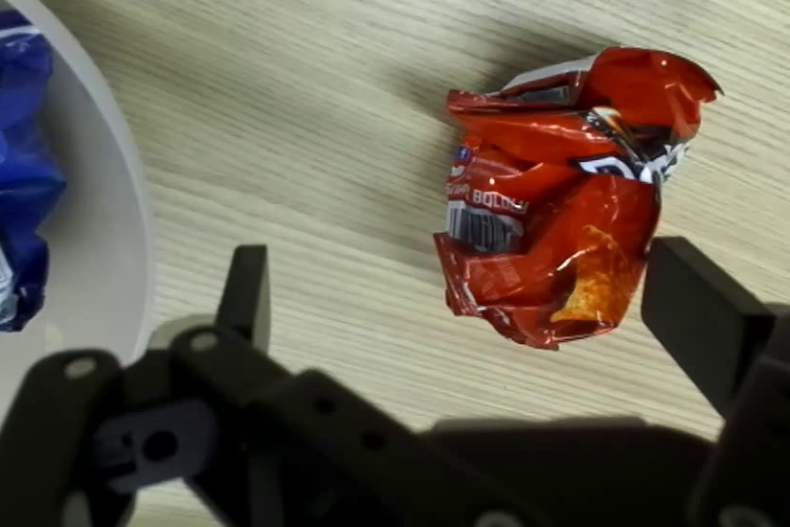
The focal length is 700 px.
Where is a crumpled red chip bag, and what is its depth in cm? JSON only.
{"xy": [560, 207], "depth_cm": 25.4}
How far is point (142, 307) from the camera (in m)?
0.24
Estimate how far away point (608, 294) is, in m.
0.26
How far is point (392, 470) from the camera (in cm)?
7.7
